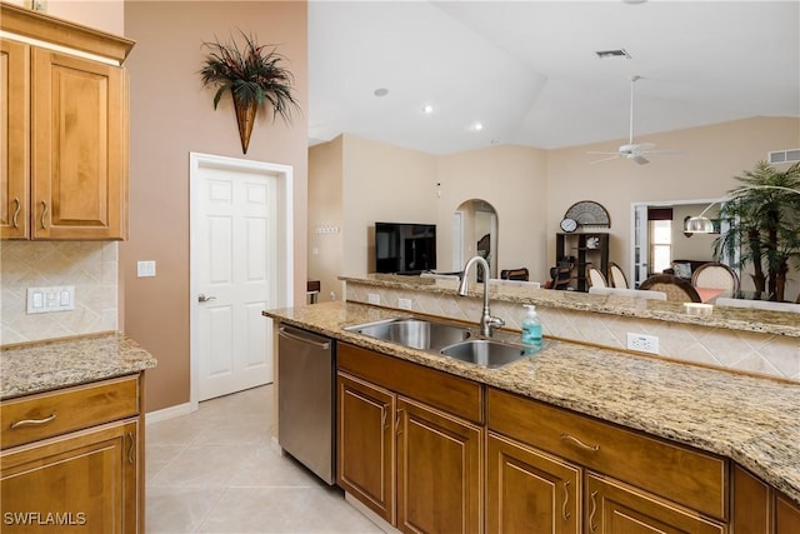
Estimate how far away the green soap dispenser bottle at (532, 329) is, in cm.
192.9
